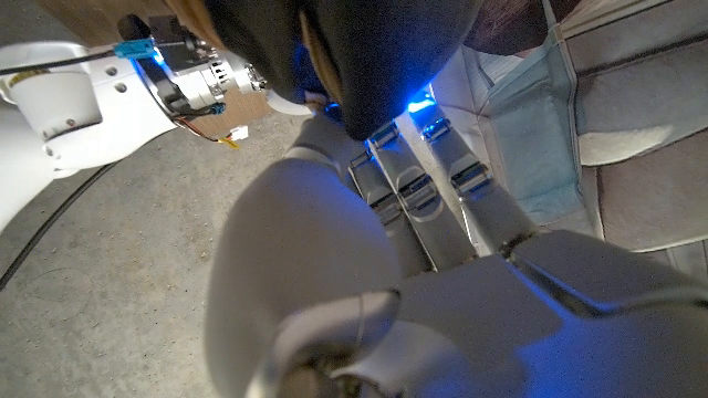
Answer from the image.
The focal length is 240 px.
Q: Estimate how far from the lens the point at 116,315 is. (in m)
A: 0.612 m.
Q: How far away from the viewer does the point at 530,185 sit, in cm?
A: 60.5 cm.
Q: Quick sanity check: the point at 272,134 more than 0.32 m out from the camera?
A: Yes.
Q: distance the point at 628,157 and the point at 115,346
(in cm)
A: 112.3 cm.
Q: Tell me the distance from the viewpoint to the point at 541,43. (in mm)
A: 451 mm.
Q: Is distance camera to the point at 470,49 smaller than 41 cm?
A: No.
